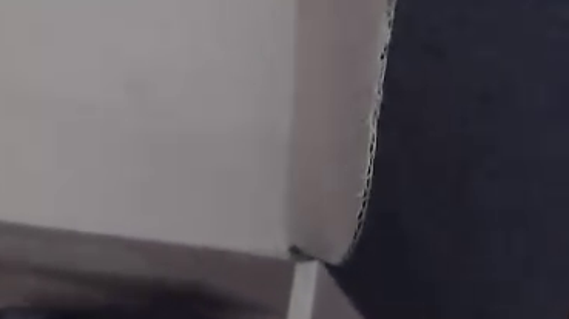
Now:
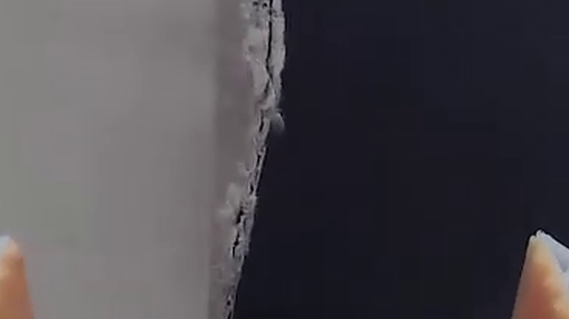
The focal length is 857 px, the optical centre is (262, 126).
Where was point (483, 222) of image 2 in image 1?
[486, 153]
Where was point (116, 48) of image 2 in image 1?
out of view
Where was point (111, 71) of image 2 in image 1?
out of view
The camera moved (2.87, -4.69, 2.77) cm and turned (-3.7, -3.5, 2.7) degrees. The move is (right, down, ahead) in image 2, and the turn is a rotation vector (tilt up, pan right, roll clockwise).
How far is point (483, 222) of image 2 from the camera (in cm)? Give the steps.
In image 1: (486, 153)
Lens distortion: too large to triangulate
Estimated depth ≈ 27.9 cm
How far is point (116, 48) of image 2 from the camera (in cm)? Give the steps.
In image 1: out of view, so can't triangulate
Estimated depth ≈ 19.2 cm
